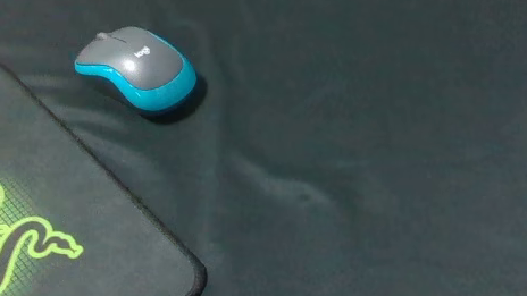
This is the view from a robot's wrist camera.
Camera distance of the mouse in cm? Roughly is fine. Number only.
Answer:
46
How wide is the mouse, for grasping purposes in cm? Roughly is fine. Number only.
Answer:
5
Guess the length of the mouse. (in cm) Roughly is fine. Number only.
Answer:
8
